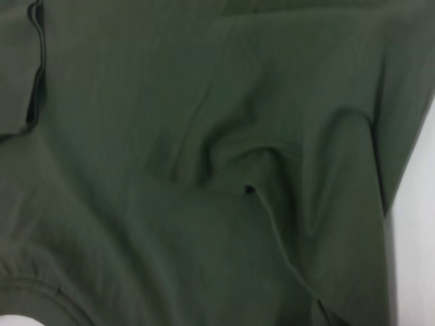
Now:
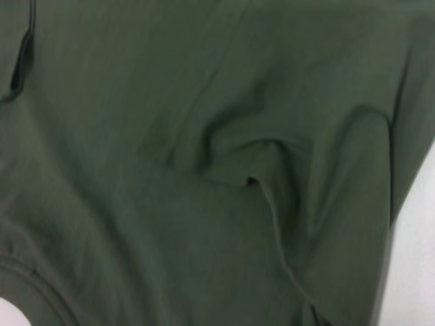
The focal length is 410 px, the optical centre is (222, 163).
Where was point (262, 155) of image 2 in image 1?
[257, 163]
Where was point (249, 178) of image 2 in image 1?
[247, 187]
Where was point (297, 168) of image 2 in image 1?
[290, 172]
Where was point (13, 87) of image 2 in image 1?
[29, 120]
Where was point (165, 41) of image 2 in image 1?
[162, 64]
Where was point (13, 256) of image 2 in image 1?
[39, 278]
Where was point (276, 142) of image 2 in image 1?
[269, 149]
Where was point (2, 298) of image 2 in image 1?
[31, 318]
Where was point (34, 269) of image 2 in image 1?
[58, 289]
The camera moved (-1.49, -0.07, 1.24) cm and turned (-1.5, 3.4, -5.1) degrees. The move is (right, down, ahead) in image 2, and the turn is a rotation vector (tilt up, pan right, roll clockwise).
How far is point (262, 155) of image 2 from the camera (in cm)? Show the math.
In image 1: (257, 163)
Lens distortion: small
With the camera's turn undone = (257, 163) rotated by (1.5, -3.4, 5.1) degrees = (233, 154)
Parallax in x = 233 - 262 = -29 px
Pixels from centre = 233 - 222 = 11 px
Depth = (focal length * move right - pixels from centre * move ahead) / parallax = (410 * (-1.49) - 11 * 1.24) / (-29) = (-610.9 - 13.64) / (-29) = -624.54 / (-29) = 21.5 cm
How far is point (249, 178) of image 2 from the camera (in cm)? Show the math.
In image 1: (247, 187)
Lens distortion: small
With the camera's turn undone = (247, 187) rotated by (1.5, -3.4, 5.1) degrees = (221, 177)
Parallax in x = 221 - 249 = -28 px
Pixels from centre = 221 - 222 = -1 px
Depth = (focal length * move right - pixels from centre * move ahead) / parallax = (410 * (-1.49) - (-1) * 1.24) / (-28) = (-610.9 - (-1.24)) / (-28) = -609.66 / (-28) = 21.8 cm
